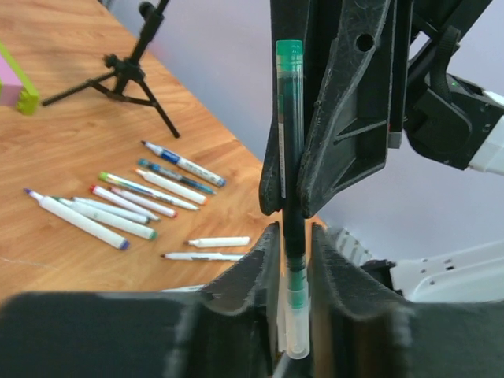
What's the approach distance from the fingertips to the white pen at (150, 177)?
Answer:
The along-axis distance from the fingertips to the white pen at (150, 177) works out to 22.3 cm.
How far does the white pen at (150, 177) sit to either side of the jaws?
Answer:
For the fingers to line up with the white pen at (150, 177), the hand should shift 20.1 cm to the left.
